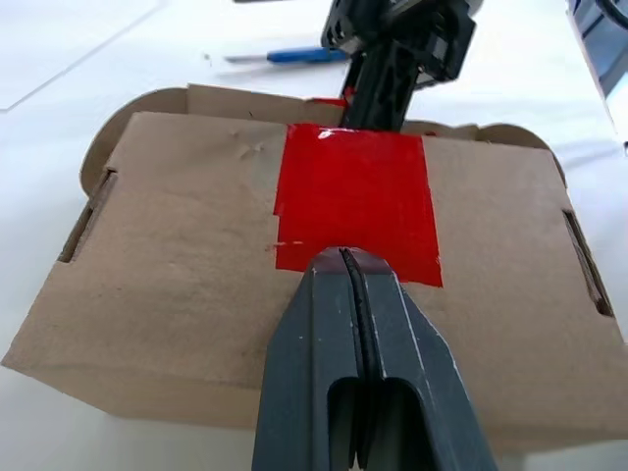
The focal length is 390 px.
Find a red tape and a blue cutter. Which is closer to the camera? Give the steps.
Red tape: at (355, 202), depth ~ 12.0 cm
Blue cutter: at (294, 56), depth ~ 31.8 cm
Comparison: 12.0 < 31.8
Closer to the camera: red tape
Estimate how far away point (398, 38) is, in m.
0.158
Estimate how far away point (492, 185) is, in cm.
12.7
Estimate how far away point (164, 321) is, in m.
0.095
